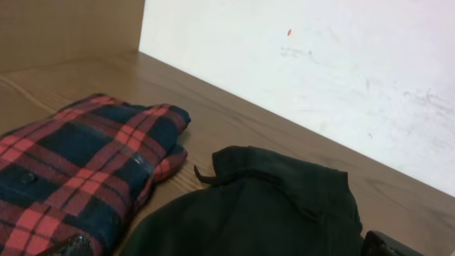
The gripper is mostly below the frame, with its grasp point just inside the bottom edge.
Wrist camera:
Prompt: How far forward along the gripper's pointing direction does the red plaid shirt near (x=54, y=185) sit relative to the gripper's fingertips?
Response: About 0.127 metres.

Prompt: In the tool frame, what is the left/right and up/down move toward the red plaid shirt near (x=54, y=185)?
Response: Left: 0.139 metres, down: 0.060 metres.

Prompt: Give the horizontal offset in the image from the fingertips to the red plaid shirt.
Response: Left: 0.139 metres.

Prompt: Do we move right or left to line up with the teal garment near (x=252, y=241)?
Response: Right.

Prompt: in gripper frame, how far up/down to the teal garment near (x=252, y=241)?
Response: Down: 0.112 metres.

